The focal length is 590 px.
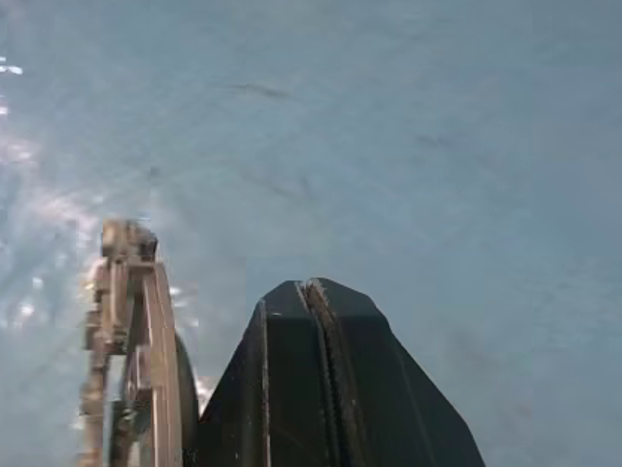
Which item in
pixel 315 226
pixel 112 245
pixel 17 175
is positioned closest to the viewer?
pixel 112 245

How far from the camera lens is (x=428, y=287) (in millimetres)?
199

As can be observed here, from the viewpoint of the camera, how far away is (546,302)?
18.8 cm

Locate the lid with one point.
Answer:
(129,381)

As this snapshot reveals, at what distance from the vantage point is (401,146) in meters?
0.241

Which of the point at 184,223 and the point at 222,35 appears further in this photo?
the point at 222,35

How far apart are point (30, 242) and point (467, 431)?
9.02 inches

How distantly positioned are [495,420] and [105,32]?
313 millimetres

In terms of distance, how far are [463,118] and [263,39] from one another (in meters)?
0.121

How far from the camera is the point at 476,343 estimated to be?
18.3 cm

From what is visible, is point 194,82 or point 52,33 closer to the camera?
point 194,82

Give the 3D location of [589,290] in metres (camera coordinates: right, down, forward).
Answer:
(0.083, 0.017, 0.188)

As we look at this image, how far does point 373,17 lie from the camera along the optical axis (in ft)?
0.983

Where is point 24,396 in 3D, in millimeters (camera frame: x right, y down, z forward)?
(-102, 58, 200)

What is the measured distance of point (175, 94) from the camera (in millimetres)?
296

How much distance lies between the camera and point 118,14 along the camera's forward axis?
366 millimetres

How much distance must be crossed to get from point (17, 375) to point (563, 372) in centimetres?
18.1

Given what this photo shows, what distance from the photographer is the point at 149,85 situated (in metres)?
0.306
